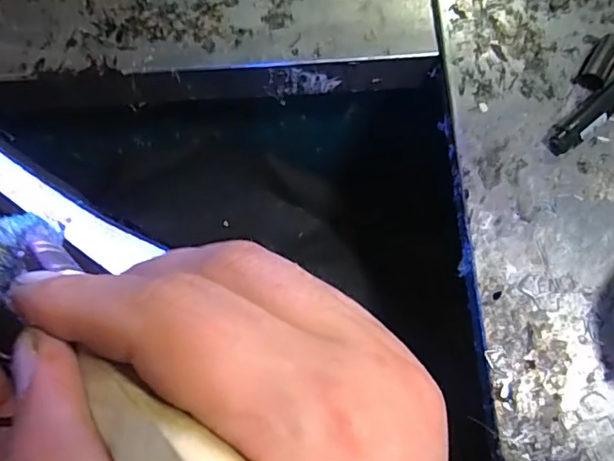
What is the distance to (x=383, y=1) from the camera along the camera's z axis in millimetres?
379

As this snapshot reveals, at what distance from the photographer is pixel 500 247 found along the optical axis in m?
0.319

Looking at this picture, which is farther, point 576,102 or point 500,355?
point 576,102

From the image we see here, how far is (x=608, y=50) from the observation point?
33.5 cm

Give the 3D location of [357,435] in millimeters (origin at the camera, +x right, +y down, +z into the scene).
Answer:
(9, 34, 89)

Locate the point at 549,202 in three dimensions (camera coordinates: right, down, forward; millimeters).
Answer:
(151, -17, 324)

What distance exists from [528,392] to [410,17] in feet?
0.858

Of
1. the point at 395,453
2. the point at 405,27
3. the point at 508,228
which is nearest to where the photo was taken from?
the point at 395,453

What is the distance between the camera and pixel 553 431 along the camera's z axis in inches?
11.39

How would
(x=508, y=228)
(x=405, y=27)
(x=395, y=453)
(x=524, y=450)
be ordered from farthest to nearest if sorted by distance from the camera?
(x=405, y=27), (x=508, y=228), (x=524, y=450), (x=395, y=453)

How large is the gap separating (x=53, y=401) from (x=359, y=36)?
12.71 inches

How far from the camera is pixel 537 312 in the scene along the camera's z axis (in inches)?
12.08

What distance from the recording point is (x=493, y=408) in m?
0.298

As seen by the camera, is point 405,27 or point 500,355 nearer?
point 500,355

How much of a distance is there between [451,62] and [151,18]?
0.213 metres

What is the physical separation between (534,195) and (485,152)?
4.1 cm

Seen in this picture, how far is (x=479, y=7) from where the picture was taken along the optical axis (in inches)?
14.41

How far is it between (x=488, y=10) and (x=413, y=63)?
0.206ft

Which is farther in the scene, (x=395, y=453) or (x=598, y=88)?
(x=598, y=88)

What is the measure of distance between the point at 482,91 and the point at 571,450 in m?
0.224

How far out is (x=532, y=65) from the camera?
35.2cm

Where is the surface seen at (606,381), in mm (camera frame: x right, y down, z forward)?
(171, 86, 295)

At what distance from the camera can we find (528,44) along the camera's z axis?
1.165 ft
